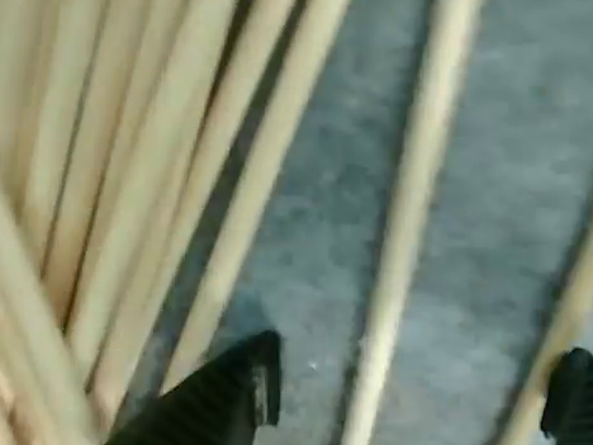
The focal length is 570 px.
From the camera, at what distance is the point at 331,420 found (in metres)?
0.140

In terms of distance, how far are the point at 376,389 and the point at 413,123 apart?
0.208ft

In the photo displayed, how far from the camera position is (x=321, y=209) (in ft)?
0.400

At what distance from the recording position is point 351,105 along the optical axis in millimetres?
115

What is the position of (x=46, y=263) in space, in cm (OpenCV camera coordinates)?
(-5.2, 0.9, 12.1)

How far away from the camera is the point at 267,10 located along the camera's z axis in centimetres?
10.5

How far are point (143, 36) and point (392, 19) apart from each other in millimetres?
46

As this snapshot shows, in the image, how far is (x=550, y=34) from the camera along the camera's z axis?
109 millimetres

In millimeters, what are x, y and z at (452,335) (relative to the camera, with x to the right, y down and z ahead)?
(36, 26, 131)

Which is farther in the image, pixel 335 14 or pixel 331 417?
pixel 331 417

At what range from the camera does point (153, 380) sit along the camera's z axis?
13.7 centimetres

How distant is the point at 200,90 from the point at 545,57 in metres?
0.066

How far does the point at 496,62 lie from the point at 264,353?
0.075 metres

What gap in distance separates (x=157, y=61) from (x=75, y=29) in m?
0.015

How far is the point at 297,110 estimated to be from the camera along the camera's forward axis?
0.111m

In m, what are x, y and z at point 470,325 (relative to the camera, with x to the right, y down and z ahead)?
(0.040, 0.024, 0.130)

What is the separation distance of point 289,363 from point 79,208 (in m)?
0.058

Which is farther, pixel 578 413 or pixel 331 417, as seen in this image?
pixel 331 417

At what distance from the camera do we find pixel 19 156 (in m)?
0.114

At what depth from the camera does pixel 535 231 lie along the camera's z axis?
12.2 cm
